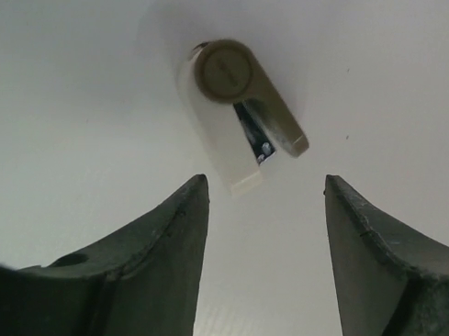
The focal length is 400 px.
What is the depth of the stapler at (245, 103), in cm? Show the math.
Real size ≈ 3.7 cm
Endpoints: (198, 133), (273, 86)
Apparent size = √((273 - 198)² + (133 - 86)²) = 89 px
Depth = focal length × real size / apparent size = 400 × 3.7 / 89 = 16.6 cm
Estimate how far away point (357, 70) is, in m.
0.208
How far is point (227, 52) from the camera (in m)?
0.155
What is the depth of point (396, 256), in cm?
7.4
